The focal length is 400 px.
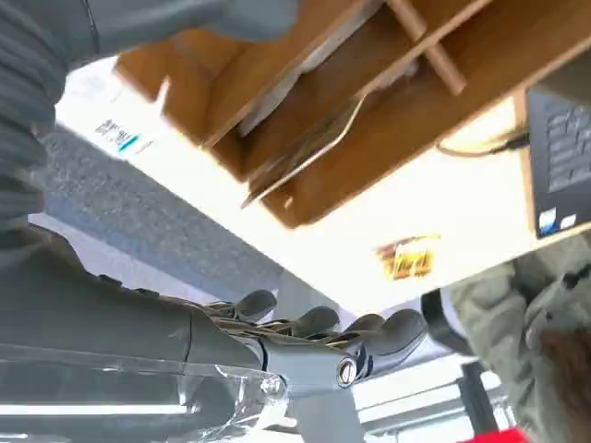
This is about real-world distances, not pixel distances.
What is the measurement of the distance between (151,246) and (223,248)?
0.29 m

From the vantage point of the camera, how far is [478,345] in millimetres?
785

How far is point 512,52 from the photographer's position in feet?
0.48

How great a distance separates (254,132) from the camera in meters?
0.20

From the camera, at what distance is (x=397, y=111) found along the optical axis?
0.586ft

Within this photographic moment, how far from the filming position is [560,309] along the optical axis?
2.326 feet

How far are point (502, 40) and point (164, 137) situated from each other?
0.788 ft

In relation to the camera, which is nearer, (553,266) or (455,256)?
(455,256)

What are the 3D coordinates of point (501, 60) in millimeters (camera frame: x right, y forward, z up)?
(79, 149, 62)

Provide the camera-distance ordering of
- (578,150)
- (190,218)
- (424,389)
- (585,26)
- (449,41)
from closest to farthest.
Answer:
1. (585,26)
2. (449,41)
3. (578,150)
4. (190,218)
5. (424,389)

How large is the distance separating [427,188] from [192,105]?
26.6 centimetres

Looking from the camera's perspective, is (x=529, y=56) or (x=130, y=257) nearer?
(x=529, y=56)

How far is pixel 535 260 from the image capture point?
765 mm

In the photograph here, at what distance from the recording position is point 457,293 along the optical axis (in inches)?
32.16

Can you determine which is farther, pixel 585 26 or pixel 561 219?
pixel 561 219

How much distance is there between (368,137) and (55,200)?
151.7cm

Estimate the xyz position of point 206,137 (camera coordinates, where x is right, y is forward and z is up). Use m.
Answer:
(-0.040, 0.185, 0.039)

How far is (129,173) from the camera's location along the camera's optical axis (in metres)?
1.38

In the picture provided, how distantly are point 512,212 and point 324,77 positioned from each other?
35.6cm

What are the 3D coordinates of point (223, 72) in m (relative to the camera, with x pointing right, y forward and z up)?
(-0.036, 0.207, 0.077)

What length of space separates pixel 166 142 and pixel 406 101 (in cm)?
20.4

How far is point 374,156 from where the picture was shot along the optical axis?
178 mm

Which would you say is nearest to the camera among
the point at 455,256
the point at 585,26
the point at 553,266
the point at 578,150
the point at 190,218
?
the point at 585,26
